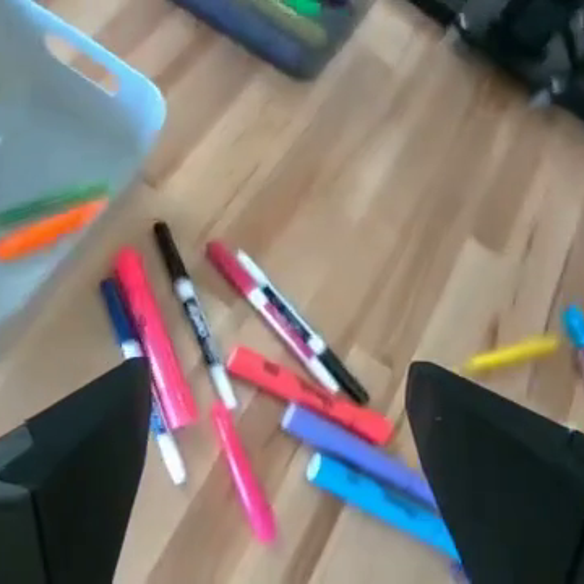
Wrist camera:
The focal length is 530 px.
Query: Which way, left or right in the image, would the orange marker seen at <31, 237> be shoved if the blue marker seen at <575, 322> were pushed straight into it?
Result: left
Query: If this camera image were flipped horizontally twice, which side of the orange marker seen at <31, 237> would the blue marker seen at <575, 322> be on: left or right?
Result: right
